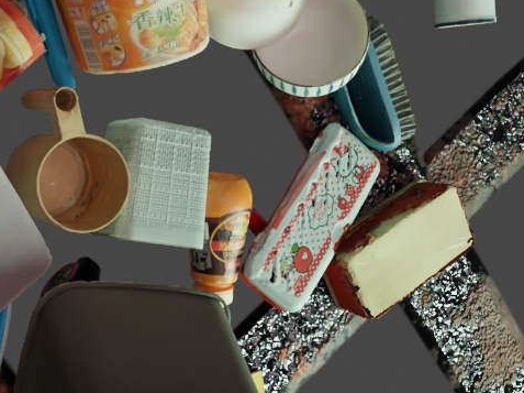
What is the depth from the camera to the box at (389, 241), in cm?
109.6
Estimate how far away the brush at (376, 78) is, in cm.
106.2
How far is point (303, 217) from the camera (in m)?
1.014
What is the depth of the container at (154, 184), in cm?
94.3
